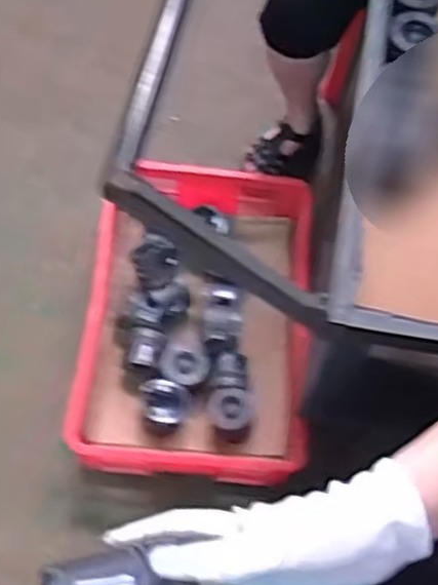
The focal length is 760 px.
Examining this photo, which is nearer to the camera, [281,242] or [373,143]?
[373,143]

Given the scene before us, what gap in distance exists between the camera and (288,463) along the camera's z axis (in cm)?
129.5

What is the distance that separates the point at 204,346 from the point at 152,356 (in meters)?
0.10

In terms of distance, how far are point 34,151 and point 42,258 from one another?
24.4 centimetres

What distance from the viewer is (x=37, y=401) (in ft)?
4.85

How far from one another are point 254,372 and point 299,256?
0.32m

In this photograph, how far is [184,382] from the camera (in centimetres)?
141.7

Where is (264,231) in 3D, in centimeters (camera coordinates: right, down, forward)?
(9.2, -12.6, 155.7)

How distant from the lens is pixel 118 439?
4.854 feet

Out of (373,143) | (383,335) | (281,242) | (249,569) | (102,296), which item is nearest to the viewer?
(249,569)

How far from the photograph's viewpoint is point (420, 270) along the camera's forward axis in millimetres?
1030

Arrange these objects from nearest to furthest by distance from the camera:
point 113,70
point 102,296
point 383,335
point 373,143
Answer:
point 383,335 → point 373,143 → point 102,296 → point 113,70

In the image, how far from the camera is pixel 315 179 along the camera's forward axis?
1670 mm

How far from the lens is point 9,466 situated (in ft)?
4.72

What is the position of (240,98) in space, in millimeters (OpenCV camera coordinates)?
(50, -460, 1790)

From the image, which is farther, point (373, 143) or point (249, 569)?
point (373, 143)

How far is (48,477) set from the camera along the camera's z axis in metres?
1.44

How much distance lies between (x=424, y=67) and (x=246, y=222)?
1.821 feet

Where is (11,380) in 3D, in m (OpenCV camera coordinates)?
(-0.408, 0.172, 1.487)

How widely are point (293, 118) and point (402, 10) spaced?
19.89 inches

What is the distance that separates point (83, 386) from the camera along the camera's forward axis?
1.34 metres

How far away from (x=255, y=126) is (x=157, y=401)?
75.2 centimetres

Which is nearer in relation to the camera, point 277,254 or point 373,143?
point 373,143
